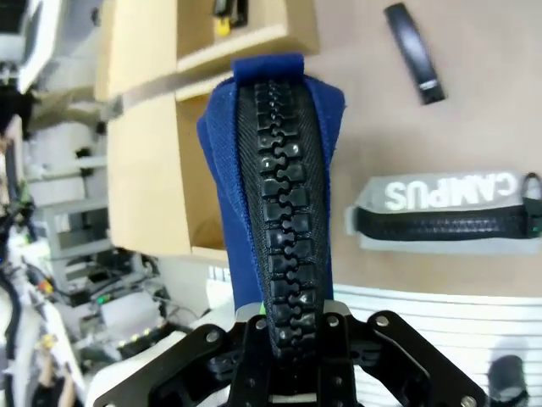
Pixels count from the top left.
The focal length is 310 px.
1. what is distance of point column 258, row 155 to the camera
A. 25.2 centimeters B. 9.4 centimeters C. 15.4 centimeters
B
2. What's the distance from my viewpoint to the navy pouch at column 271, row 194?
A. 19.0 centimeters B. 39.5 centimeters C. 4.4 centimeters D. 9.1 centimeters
D
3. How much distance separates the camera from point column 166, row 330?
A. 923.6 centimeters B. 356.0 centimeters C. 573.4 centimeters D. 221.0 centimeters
D
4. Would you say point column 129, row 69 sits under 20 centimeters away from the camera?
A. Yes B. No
B
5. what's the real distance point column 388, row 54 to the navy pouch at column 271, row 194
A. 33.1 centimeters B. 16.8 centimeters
A
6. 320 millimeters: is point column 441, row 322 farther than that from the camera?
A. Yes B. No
A
